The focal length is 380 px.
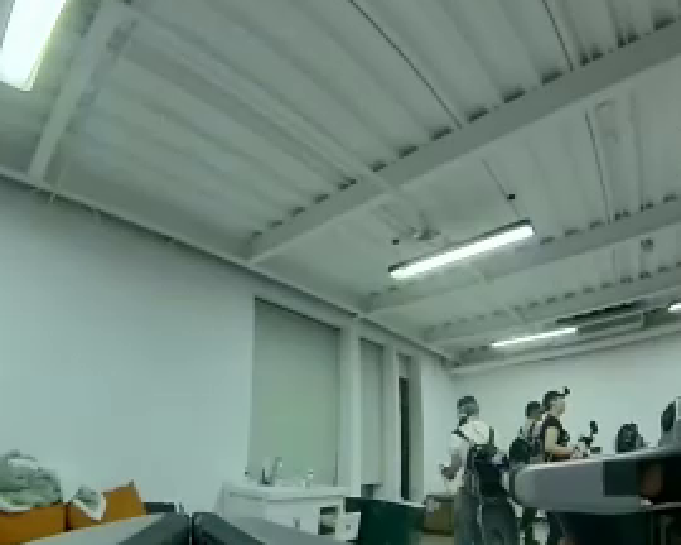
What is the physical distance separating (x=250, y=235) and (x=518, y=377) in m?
4.954

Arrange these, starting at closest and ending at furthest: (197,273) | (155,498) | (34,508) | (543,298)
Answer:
(34,508) → (155,498) → (197,273) → (543,298)

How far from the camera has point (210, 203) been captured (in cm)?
292.0

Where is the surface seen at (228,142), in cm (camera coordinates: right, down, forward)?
(-68.0, -86.2, 240.2)

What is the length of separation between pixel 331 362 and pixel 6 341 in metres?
3.615

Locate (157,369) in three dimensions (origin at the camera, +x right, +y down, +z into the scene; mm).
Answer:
(-1304, 707, 2509)

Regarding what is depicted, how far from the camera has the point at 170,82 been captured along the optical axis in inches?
74.86

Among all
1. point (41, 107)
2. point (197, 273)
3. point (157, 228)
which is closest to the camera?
point (41, 107)

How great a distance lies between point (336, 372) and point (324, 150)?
291.3 centimetres

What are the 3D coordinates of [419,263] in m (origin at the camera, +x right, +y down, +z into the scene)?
(0.671, -0.078, 3.436)

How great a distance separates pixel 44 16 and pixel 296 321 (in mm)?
3675

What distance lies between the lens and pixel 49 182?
2071 millimetres

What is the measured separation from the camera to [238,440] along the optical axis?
115.56 inches

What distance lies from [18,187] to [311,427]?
11.859ft

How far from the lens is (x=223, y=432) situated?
2.826 metres

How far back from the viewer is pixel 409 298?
4663 mm

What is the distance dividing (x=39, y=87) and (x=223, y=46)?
109.2 cm

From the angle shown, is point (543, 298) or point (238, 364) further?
point (543, 298)

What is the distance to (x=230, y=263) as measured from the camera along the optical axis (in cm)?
353.5

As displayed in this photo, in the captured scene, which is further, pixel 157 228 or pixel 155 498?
pixel 157 228

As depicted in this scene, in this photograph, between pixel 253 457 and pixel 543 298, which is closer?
pixel 253 457

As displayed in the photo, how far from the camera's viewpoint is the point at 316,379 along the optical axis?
14.178 feet

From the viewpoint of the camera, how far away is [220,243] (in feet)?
10.538
